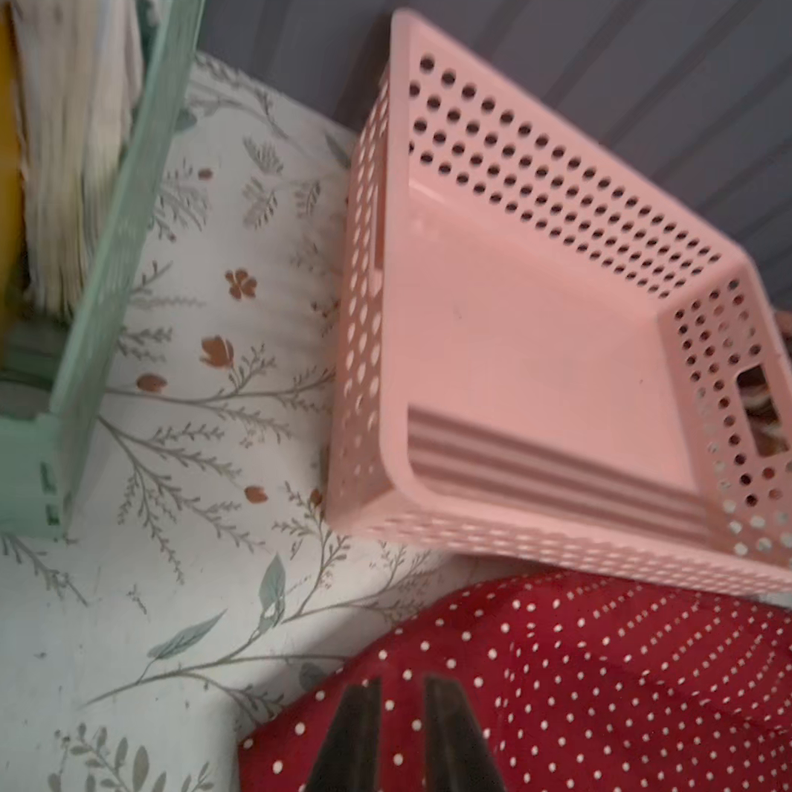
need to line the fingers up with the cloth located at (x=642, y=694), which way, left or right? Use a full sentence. Relative to the gripper, the cloth located at (x=642, y=694) is on the right.
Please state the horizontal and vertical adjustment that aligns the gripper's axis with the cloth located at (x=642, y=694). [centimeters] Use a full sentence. To line the gripper up with the cloth located at (x=642, y=694) in its own frame, it should move 13.3 centimeters right and 15.5 centimeters down.
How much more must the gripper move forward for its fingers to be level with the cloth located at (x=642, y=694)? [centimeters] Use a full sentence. The approach depth from the fingertips to the cloth located at (x=642, y=694) is about 11.6 centimeters.
